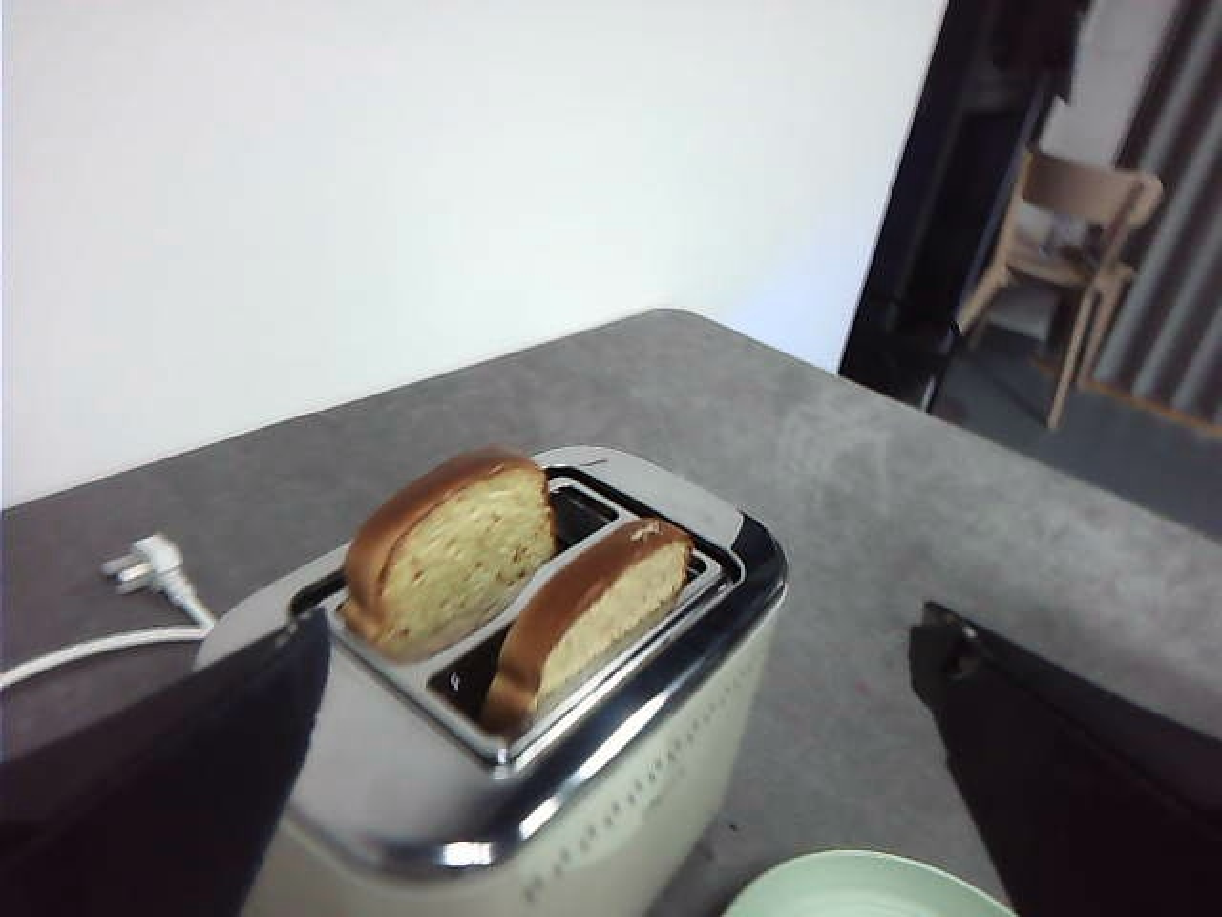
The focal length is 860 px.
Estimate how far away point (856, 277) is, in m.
1.59
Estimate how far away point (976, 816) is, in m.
0.12
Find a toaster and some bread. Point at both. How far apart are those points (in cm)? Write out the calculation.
Toaster: pixel (422, 812), depth ≈ 27.5 cm
Bread: pixel (447, 549), depth ≈ 35.5 cm
Difference across the image ≈ 7.6 cm
Depth difference = 35.5 − 27.5 = 8.0 cm
Straight-line distance = √(difference across the image² + depth difference²) = √(7.6² + 8.0²) = 11.0 cm
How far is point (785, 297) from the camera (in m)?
1.41
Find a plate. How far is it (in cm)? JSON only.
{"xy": [833, 883], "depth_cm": 45.7}
